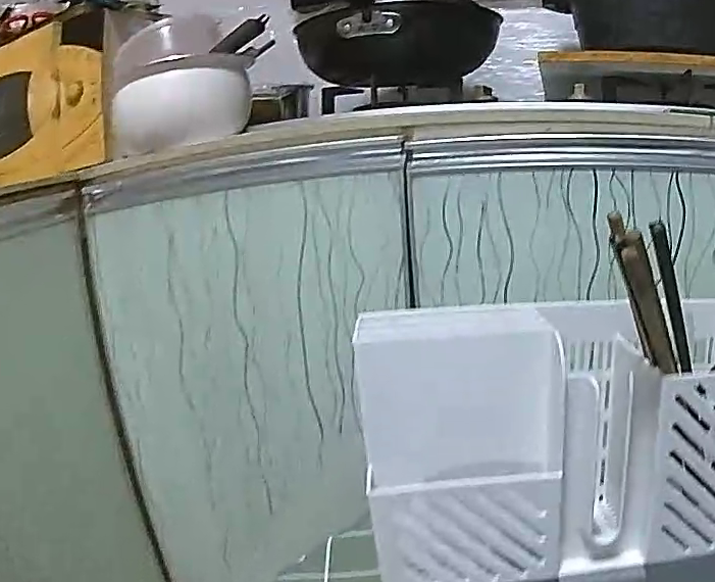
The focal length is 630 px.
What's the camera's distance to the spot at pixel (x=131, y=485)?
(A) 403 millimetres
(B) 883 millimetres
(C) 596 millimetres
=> B
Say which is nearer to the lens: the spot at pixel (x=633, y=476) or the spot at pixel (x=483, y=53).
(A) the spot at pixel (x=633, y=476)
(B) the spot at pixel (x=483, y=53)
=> A
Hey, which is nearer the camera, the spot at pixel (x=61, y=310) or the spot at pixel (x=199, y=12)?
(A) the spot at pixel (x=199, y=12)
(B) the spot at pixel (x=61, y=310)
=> B
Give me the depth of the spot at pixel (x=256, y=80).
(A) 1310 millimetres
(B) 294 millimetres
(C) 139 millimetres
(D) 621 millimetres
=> A
